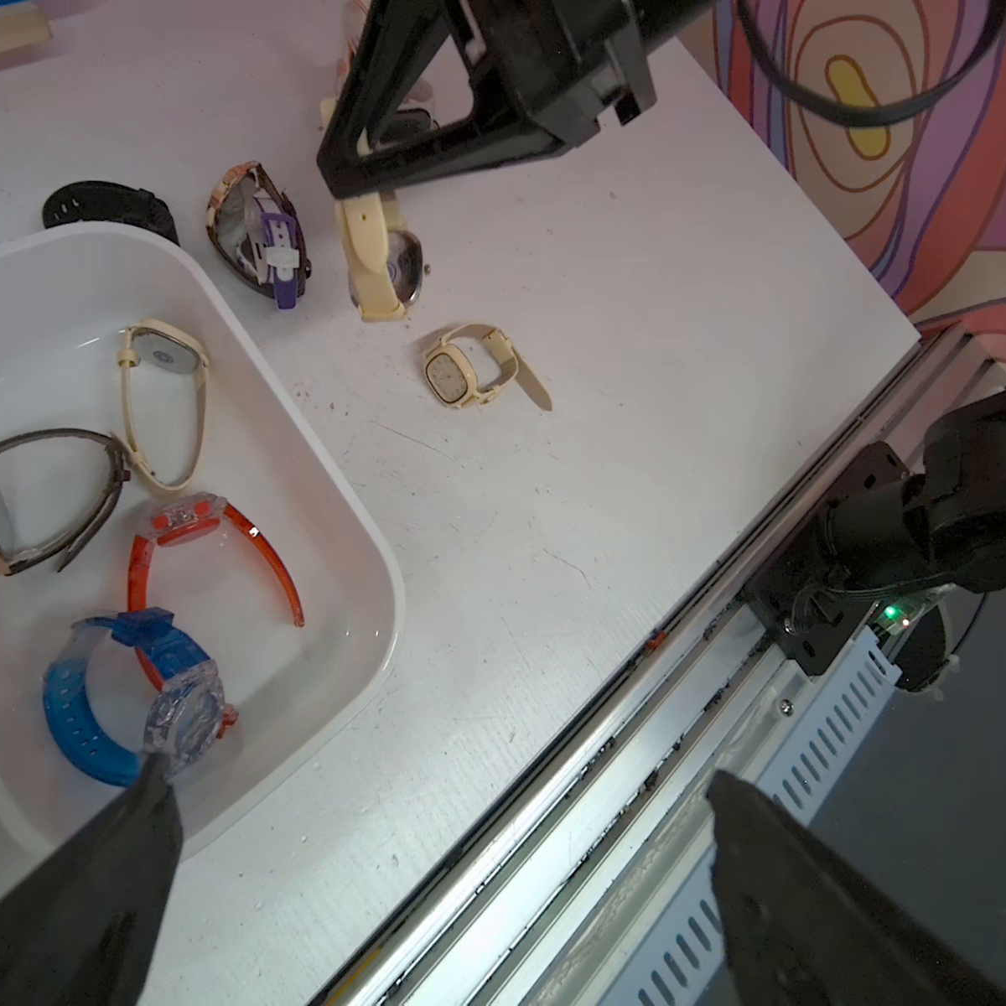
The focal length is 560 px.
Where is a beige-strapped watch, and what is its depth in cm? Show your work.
Location: (447, 368)
Endpoints: (487, 402), (490, 326)
Apparent size = √((490 − 487)² + (402 − 326)²) = 76 px
Physical size ≈ 5.0 cm
Distance = focal length × physical size ÷ apparent size = 560 × 5.0 ÷ 76 = 36.8 cm
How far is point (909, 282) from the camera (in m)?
0.561
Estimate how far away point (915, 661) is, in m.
0.400
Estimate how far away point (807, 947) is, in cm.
7.1
